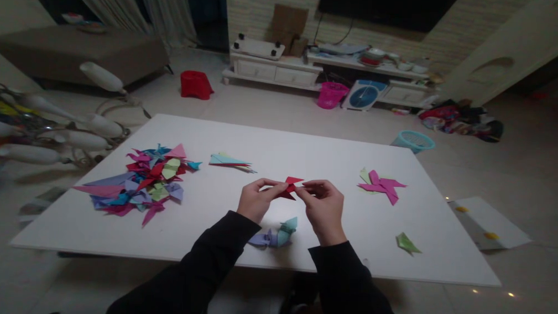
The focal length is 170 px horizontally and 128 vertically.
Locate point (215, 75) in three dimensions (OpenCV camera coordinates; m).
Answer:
(-0.681, -1.113, 1.982)

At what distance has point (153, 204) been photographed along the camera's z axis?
41.2cm

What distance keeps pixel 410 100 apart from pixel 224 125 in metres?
2.202

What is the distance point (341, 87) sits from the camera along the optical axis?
1924 millimetres

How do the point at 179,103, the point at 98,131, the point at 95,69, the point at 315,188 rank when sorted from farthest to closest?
the point at 179,103 → the point at 95,69 → the point at 98,131 → the point at 315,188

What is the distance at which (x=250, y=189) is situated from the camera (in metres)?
0.311

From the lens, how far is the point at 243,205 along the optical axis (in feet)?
0.921

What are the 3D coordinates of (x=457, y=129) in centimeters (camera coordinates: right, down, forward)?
(198.9, -38.5, 207.2)

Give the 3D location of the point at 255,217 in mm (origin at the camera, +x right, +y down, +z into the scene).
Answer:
(-39, 133, 267)

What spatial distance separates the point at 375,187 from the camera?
2.035 ft

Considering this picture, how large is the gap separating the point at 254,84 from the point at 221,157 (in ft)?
5.535

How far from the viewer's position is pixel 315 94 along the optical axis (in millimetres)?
2098

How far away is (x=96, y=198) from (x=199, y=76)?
161.0 cm

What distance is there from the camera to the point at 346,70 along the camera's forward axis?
6.041 ft

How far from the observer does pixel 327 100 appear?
1920 millimetres

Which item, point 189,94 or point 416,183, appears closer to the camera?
point 416,183

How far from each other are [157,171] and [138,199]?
0.349 ft

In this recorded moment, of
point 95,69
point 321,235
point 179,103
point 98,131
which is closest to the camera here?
point 321,235

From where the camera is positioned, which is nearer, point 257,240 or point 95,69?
point 257,240

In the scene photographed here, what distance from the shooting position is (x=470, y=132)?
203.9cm

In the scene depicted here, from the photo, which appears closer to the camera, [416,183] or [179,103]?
[416,183]

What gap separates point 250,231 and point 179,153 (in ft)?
1.444

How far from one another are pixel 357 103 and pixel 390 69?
413mm
